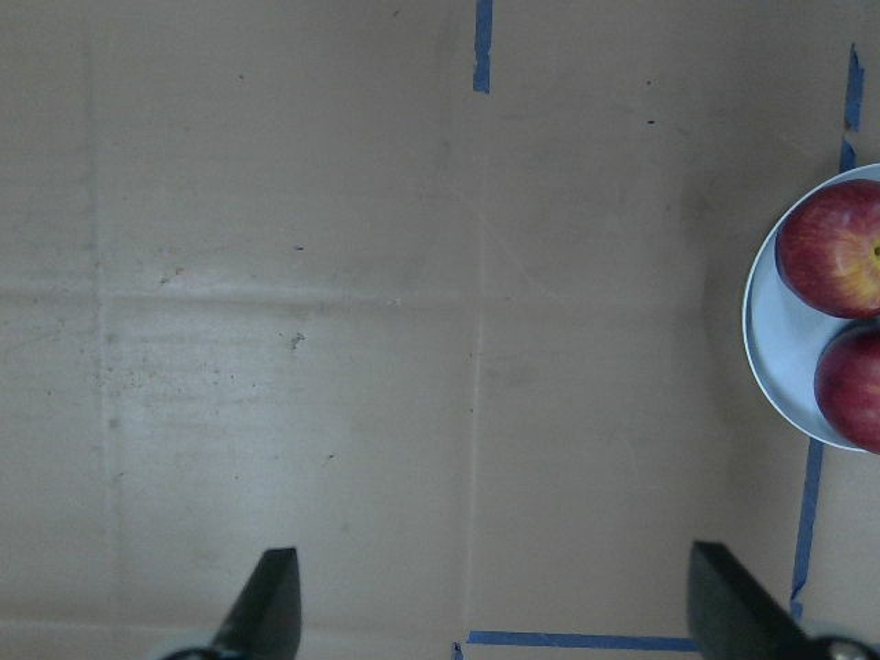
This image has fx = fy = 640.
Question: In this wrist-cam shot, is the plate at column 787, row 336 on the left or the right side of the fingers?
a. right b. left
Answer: a.

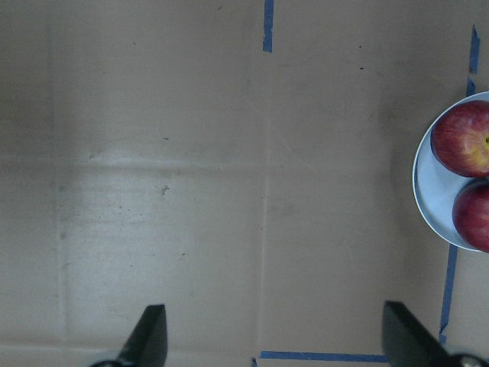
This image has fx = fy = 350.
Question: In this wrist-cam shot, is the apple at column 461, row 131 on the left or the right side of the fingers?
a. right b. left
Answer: a.

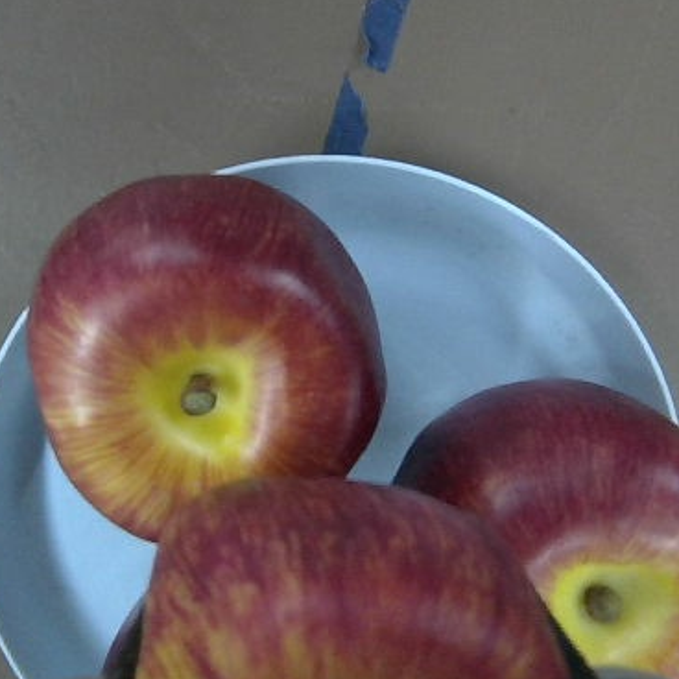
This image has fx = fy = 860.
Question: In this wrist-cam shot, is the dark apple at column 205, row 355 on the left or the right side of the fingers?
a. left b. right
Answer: a.

